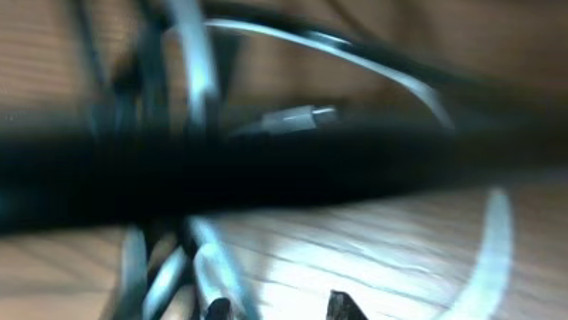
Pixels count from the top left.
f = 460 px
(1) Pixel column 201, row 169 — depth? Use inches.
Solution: Approximately 6.8 in.
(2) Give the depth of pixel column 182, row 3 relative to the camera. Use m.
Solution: Approximately 0.174 m.
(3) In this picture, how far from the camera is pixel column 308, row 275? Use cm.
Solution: Approximately 16.0 cm.
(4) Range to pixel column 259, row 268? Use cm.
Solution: Approximately 16.7 cm.
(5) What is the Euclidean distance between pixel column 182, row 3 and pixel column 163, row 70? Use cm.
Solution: Approximately 2.6 cm.
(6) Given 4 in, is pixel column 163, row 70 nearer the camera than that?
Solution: No.
